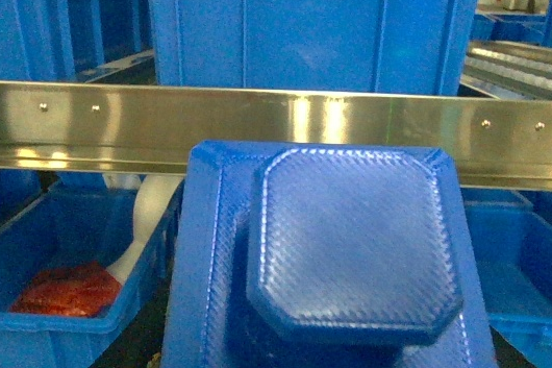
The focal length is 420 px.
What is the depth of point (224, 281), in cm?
6.4
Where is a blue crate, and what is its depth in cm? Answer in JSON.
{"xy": [353, 30], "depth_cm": 41.6}
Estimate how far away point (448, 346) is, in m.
0.064
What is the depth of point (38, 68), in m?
0.463
